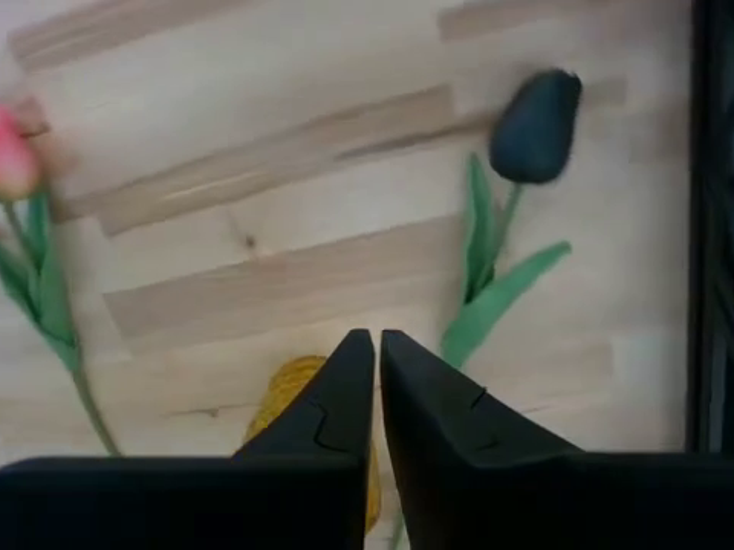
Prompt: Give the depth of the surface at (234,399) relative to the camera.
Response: Roughly 30.4 centimeters

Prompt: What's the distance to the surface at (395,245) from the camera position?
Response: Roughly 25.4 centimeters

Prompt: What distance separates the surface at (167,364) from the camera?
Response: Roughly 29.5 centimeters

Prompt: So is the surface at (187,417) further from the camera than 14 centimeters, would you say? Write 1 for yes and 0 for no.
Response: 1

